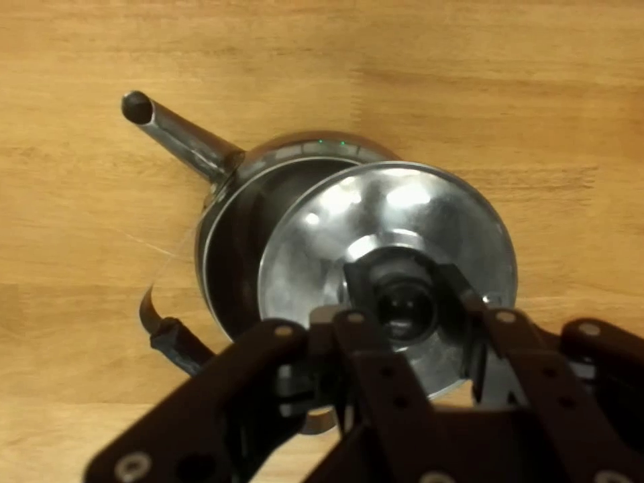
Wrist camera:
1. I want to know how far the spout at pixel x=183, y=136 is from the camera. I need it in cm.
About 19.3 cm from the camera.
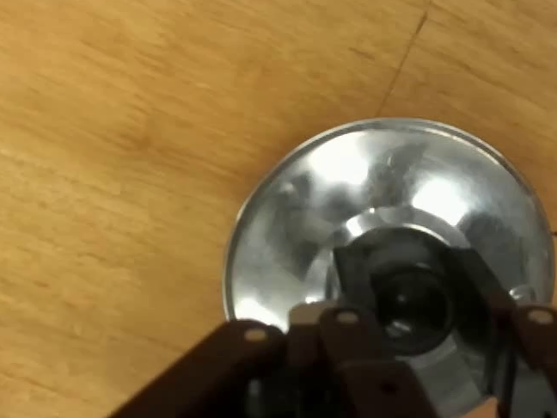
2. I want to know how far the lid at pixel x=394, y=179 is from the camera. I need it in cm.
About 16.2 cm from the camera.
